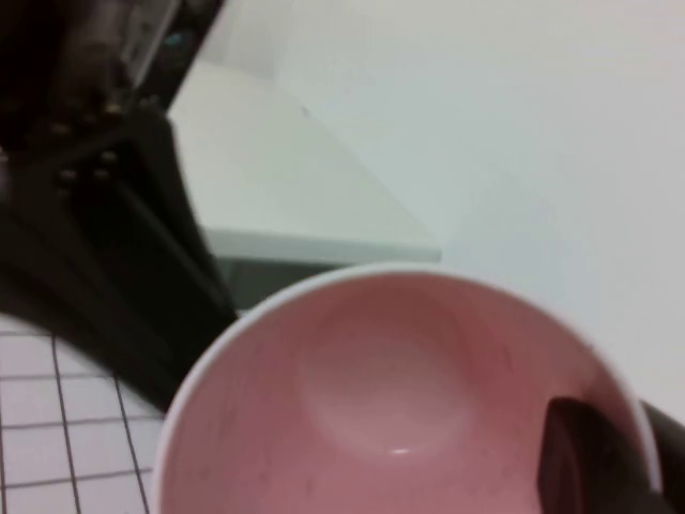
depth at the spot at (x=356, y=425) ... 154 mm
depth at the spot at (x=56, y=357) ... 490 mm
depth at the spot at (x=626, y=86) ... 508 mm
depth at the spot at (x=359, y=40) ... 781 mm
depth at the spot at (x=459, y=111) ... 649 mm
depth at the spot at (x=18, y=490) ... 389 mm
